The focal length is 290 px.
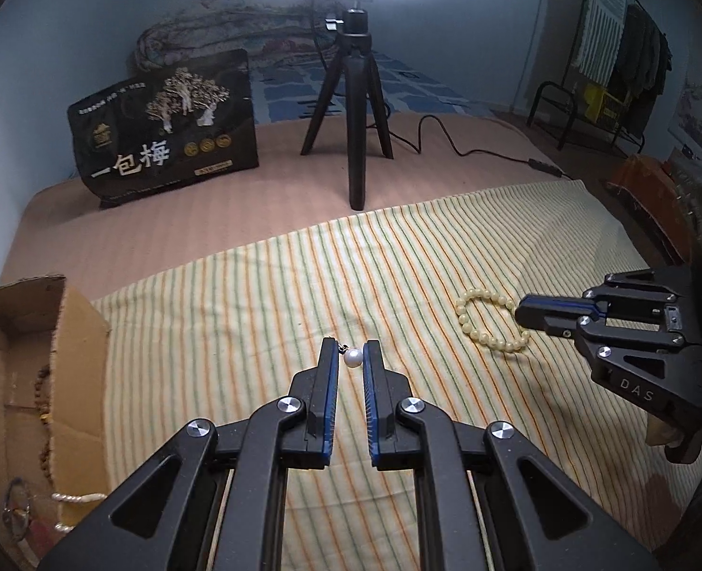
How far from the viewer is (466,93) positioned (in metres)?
1.43

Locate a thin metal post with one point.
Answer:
[343, 349]

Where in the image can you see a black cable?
(466, 152)

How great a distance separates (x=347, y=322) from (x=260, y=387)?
2.92 inches

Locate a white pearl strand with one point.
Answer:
(79, 497)

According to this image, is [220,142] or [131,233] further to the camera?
[220,142]

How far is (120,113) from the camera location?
202mm

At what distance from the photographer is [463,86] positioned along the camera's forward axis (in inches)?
54.77

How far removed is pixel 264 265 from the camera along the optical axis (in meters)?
0.23

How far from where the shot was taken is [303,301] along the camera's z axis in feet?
0.69

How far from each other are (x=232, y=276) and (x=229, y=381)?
0.09m

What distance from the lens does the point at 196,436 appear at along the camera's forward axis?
0.06 m

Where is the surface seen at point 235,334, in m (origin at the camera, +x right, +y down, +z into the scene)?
(-0.079, 0.034, 0.190)

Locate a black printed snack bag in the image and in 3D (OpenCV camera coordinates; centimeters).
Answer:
(167, 126), at (-20.2, -17.2, 24.0)

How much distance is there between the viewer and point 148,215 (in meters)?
0.26

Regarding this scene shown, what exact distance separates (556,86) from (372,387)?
198.1cm

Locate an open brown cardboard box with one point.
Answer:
(81, 335)

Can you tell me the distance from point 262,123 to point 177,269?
0.31 meters

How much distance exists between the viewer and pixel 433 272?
23.4cm

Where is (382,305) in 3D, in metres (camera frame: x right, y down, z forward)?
(0.023, 0.015, 0.213)

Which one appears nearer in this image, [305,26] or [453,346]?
[453,346]

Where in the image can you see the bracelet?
(490,321)
